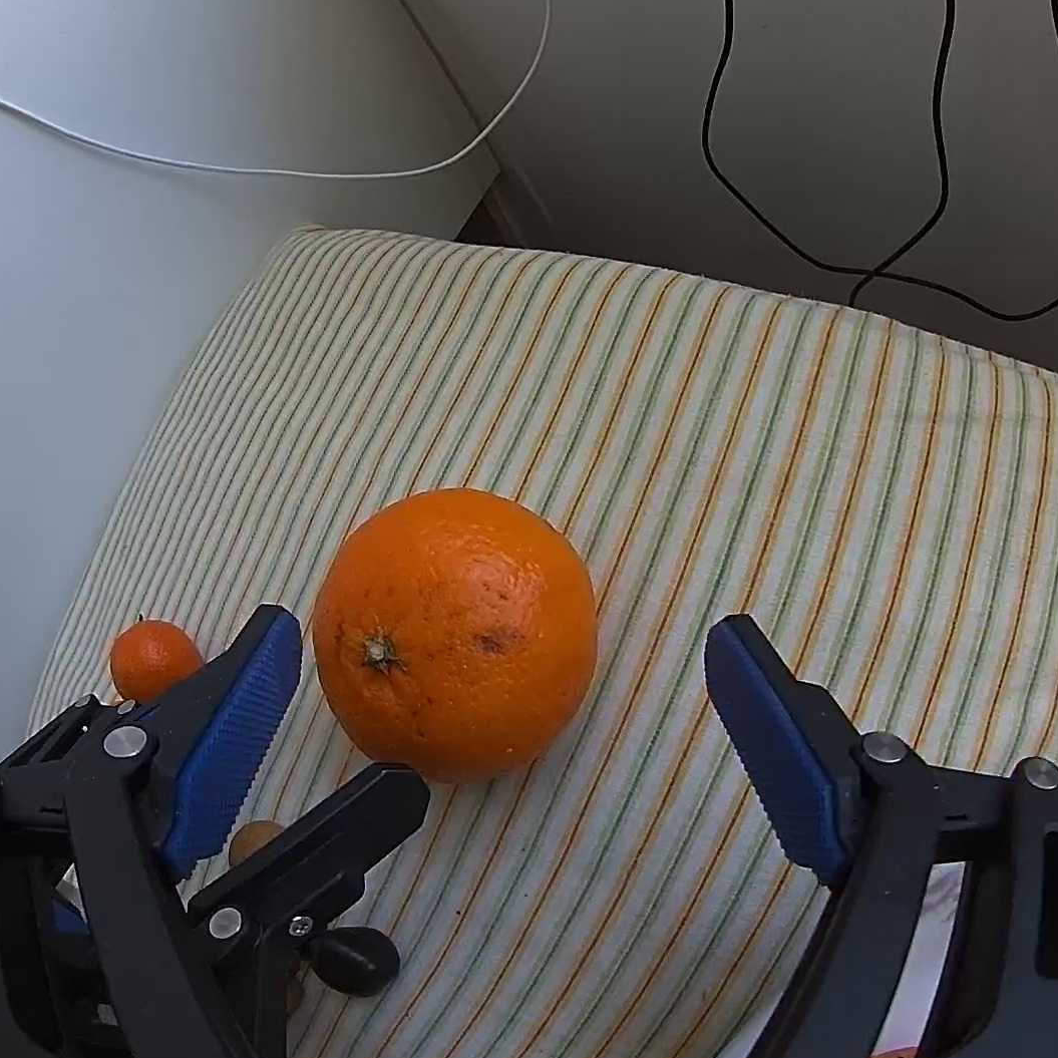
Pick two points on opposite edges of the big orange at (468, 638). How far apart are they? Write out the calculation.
True size ≈ 6.6 cm
Opposite edges: (321, 587), (590, 681)
Size in pixels = sqrt((590 - 321)^2 + (681 - 587)^2) = 285 px
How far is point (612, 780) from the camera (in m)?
0.140
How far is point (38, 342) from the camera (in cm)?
23.0
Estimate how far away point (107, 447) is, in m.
0.278
